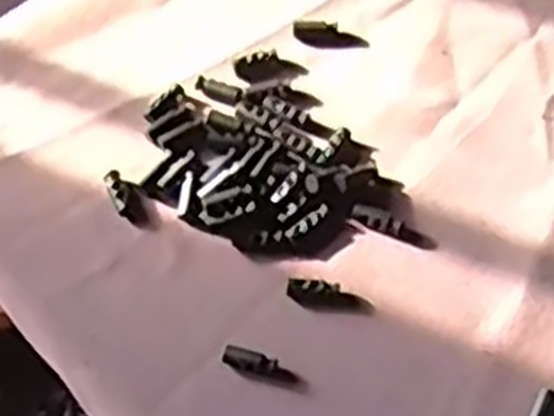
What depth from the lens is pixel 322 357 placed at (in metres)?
0.43

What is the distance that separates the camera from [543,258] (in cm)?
44.6

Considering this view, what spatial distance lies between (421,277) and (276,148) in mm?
96

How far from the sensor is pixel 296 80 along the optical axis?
50.2cm

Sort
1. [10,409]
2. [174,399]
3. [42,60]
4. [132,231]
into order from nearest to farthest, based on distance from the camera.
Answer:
[174,399], [132,231], [42,60], [10,409]

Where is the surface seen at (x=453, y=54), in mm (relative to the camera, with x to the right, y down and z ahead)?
(91, -79, 505)

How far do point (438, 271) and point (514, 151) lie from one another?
0.08 metres

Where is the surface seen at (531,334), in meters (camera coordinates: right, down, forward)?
(0.113, 0.056, 0.428)

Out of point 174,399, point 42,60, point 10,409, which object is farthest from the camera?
point 10,409

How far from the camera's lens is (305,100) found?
1.633 ft

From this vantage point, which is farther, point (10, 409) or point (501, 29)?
point (10, 409)

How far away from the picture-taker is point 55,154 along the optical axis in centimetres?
49.5

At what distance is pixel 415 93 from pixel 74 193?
0.18m

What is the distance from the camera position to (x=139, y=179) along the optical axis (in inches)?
18.97

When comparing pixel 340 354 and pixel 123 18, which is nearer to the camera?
pixel 340 354

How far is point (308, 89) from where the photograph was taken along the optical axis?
50.0cm

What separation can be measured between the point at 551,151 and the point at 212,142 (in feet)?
0.54

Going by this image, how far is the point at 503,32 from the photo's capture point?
510 mm

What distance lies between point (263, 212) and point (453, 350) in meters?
0.11

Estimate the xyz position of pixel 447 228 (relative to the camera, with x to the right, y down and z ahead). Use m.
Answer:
(0.080, 0.010, 0.458)

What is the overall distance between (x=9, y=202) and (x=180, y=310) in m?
0.11

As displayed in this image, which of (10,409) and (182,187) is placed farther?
(10,409)

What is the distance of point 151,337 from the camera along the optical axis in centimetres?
43.9
